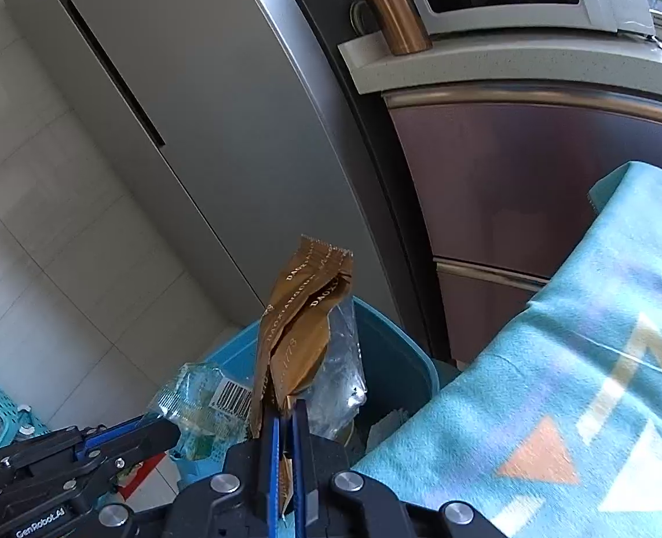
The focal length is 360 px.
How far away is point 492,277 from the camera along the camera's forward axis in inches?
23.65

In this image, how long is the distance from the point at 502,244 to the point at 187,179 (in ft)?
2.313

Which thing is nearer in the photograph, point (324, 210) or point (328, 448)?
point (328, 448)

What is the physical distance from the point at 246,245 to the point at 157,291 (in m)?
0.584

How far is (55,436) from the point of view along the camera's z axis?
0.151 metres

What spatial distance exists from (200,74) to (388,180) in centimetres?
37.3

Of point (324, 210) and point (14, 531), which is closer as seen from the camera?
point (14, 531)

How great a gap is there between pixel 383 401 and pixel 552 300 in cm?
20.9

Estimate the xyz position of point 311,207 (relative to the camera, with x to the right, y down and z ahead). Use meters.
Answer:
(-0.032, -0.111, 0.632)

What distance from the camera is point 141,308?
119.8cm

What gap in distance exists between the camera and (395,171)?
0.608 meters

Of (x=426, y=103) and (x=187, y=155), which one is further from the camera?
(x=187, y=155)

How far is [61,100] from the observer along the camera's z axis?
86.2 centimetres

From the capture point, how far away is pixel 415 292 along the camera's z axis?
2.411ft

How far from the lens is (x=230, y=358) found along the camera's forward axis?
0.317m

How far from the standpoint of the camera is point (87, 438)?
0.513ft

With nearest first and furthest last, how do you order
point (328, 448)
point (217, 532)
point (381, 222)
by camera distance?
point (217, 532) → point (328, 448) → point (381, 222)

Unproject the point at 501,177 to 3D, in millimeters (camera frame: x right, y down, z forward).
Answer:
(251, -141, 471)

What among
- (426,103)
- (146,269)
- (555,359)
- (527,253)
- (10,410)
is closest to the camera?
(555,359)

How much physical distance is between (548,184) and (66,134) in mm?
1317

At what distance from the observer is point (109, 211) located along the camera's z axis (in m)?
1.068

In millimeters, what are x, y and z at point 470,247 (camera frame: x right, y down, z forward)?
(246, -44, 599)

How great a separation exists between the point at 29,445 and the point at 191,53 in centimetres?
59.6
